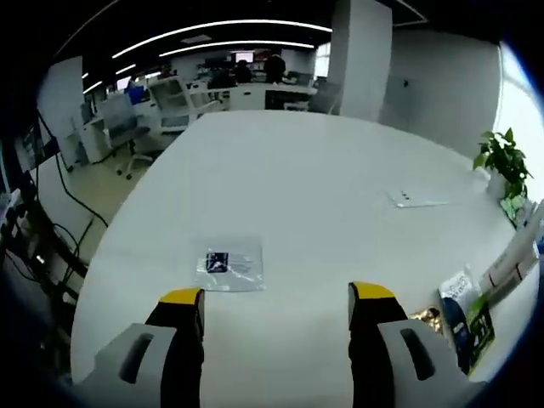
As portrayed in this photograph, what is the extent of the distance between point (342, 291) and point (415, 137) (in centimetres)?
96.9

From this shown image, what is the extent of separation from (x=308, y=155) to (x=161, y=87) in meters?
1.47

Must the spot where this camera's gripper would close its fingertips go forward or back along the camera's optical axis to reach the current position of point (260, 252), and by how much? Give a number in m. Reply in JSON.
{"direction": "forward", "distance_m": 0.054}

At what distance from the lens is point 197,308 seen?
0.08 meters

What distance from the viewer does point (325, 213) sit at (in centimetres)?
22.5

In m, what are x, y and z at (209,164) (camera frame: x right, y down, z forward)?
(-0.120, -0.072, 0.309)

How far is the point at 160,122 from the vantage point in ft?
4.26

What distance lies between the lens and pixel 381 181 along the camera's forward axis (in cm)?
29.7

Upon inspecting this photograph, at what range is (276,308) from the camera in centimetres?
13.4

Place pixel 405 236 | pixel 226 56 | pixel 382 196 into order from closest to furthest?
pixel 405 236 → pixel 382 196 → pixel 226 56

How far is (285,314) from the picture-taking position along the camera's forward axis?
0.13 meters

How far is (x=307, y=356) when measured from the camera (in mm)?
101

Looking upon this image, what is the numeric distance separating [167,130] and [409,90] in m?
3.39

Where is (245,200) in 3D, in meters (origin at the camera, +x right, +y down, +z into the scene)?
(-0.040, -0.005, 0.238)

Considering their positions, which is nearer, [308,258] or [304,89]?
[308,258]

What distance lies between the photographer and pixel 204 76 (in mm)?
3918

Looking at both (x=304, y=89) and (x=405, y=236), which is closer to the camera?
(x=405, y=236)

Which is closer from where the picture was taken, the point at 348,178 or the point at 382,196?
the point at 382,196

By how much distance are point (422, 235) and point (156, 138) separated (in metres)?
2.19

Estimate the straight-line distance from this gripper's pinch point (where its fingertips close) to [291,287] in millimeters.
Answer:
40

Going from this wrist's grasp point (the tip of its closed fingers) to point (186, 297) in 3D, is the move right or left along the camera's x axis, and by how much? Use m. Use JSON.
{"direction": "left", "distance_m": 0.047}

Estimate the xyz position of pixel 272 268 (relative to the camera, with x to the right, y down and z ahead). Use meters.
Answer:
(-0.003, 0.061, 0.165)

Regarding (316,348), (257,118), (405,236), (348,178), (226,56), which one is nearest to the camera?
(316,348)

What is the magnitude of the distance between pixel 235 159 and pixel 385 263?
0.29 meters

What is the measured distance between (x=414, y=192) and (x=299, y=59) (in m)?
5.98

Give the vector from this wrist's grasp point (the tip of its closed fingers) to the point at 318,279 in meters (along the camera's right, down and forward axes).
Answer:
(0.043, 0.020, 0.032)

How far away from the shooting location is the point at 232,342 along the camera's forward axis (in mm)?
109
